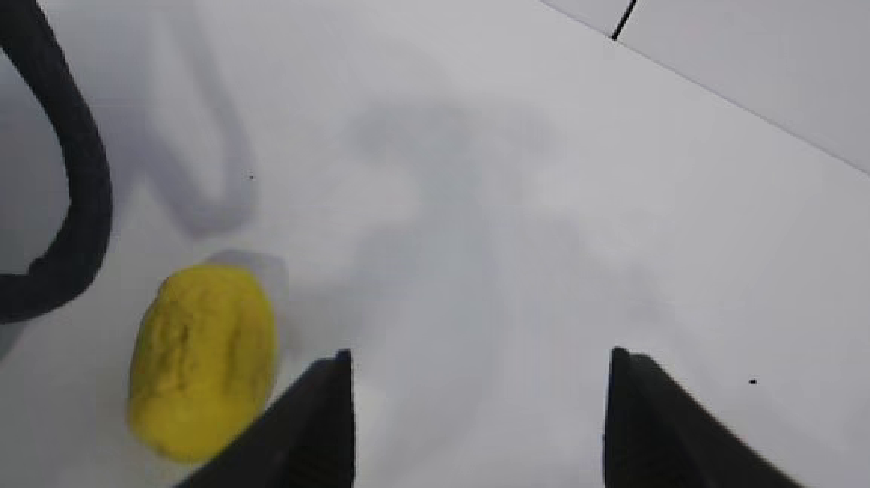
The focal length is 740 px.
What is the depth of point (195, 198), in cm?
32.1
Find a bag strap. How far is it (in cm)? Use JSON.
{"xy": [89, 175], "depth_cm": 19.1}
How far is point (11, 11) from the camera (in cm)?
18.3
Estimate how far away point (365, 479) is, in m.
0.27
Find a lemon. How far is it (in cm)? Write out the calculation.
Pixel: (204, 356)
Opposite edges: (135, 342), (277, 371)
Size in pixels = sqrt((277 - 135)^2 + (371 - 342)^2) = 145 px
True size ≈ 4.7 cm
Distance from the camera = focal length * true size / size in pixels = 740 * 4.7 / 145 = 24.0 cm
